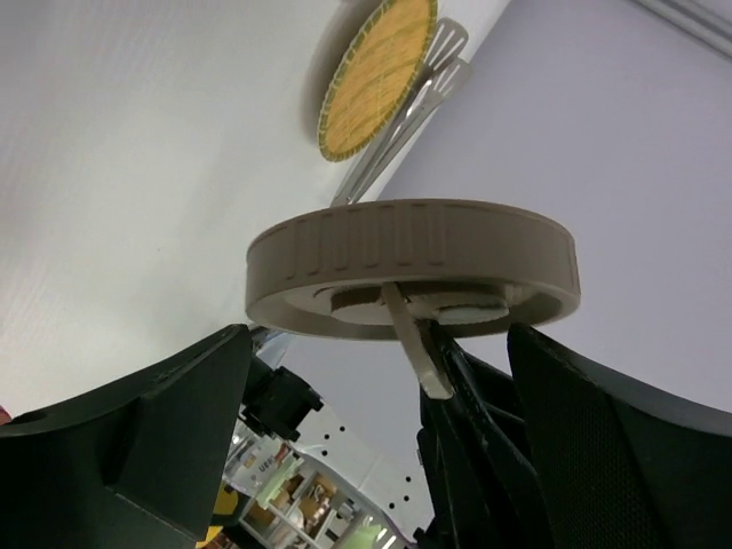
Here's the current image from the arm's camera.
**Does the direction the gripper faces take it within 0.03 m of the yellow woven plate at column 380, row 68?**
no

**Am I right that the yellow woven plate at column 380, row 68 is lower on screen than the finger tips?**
no

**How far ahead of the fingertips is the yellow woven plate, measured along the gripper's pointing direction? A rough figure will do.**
0.35 m

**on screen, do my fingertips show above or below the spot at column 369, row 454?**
above

